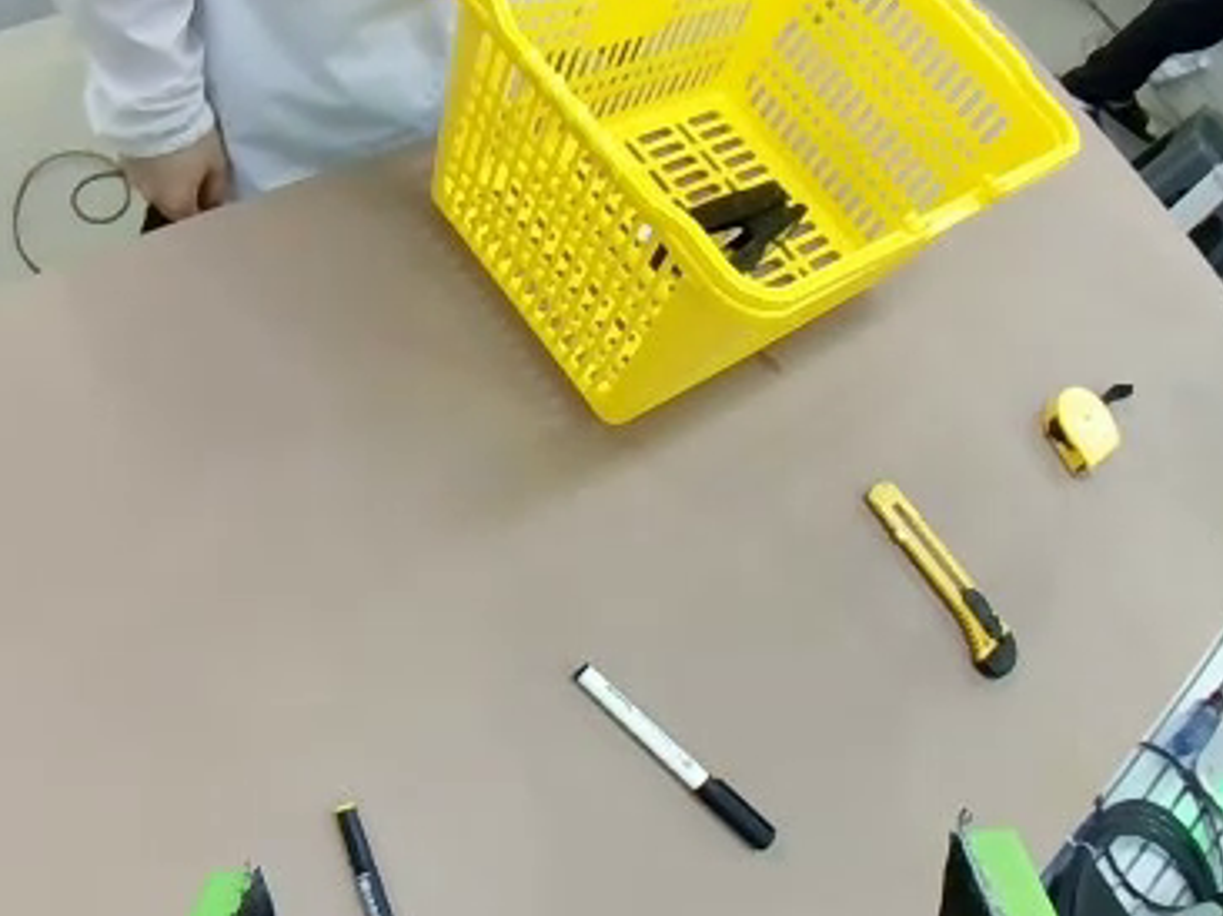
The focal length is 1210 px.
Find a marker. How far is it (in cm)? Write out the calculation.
Location: (720, 800)
Endpoints: (579, 671), (771, 844)
Apparent span = sqrt((771 - 579)**2 + (844 - 671)**2) = 258 px
Physical span ~ 13.7 cm
Depth = focal length * physical span / apparent span = 1210 * 13.7 / 258 = 64.3 cm
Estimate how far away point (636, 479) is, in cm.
68.9
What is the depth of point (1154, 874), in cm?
87.7
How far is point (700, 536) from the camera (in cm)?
68.7
